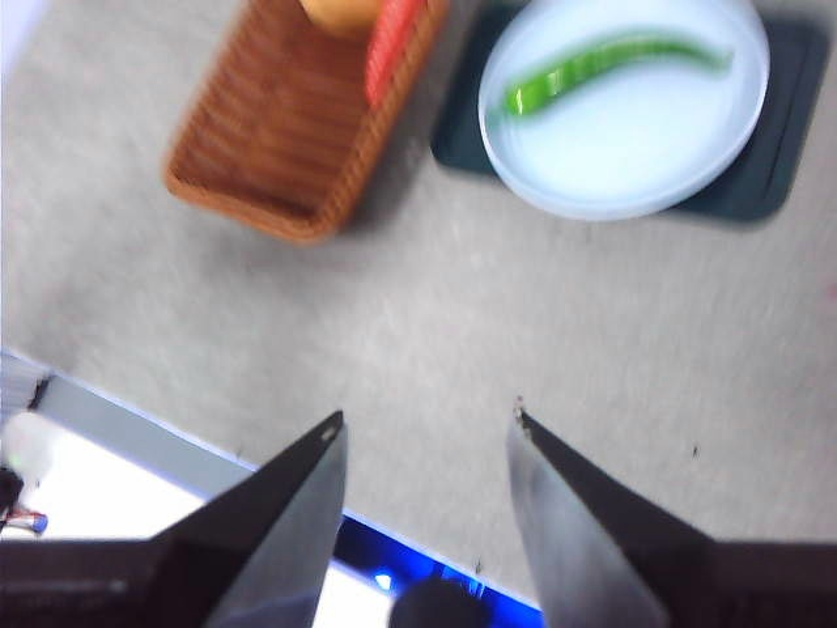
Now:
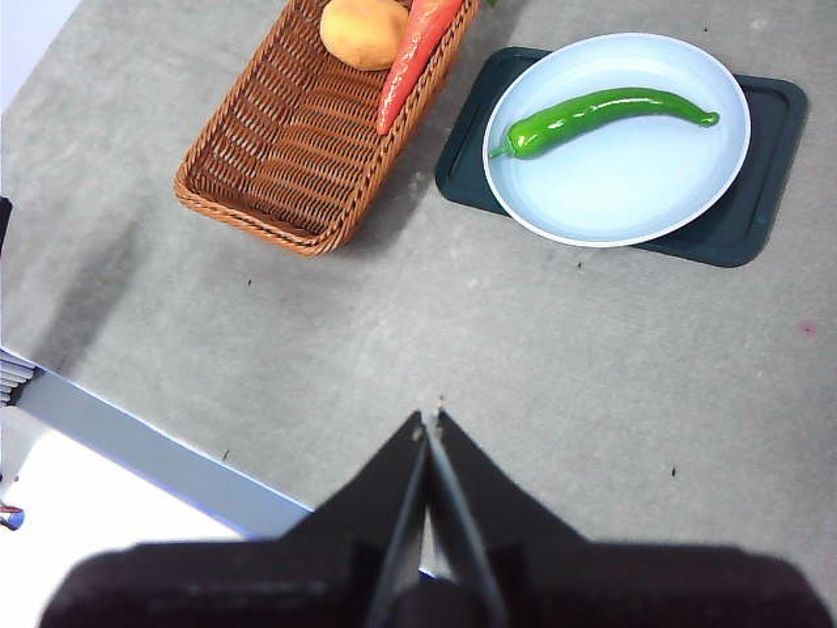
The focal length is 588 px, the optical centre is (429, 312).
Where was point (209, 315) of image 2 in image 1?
[212, 309]
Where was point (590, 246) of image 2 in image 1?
[599, 218]
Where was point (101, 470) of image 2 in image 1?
[121, 470]
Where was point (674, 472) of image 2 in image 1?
[695, 451]
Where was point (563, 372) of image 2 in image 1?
[575, 351]
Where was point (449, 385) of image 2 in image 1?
[459, 371]
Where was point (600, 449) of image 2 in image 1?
[618, 430]
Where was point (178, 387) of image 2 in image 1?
[188, 384]
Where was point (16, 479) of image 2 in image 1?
[37, 485]
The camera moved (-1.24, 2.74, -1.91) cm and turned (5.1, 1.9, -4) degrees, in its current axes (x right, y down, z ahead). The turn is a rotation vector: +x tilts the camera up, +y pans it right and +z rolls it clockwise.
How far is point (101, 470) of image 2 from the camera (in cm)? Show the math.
Same point in image 1: (121, 470)
Lens distortion: small
Corrected for the turn = (121, 470) rotated by (-5.1, -1.9, 4) degrees = (74, 507)
Disparity in y = 507 - 470 = 37 px
Pixels from centre = 507 - 312 = 195 px
Depth = (focal length * move down - pixels from centre * move ahead) / disparity = (588 * 2.74 - 195 * (-1.91)) / 37 = (1611.12 - (-372.45)) / 37 = 1983.57 / 37 = 53.6 cm
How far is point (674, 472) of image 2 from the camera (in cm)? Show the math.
Same point in image 1: (695, 451)
Lens distortion: small
Corrected for the turn = (695, 451) rotated by (-5.1, -1.9, 4) degrees = (666, 523)
Disparity in y = 523 - 472 = 51 px
Pixels from centre = 523 - 312 = 211 px
Depth = (focal length * move down - pixels from centre * move ahead) / disparity = (588 * 2.74 - 211 * (-1.91)) / 51 = (1611.12 - (-403.01)) / 51 = 2014.13 / 51 = 39.5 cm
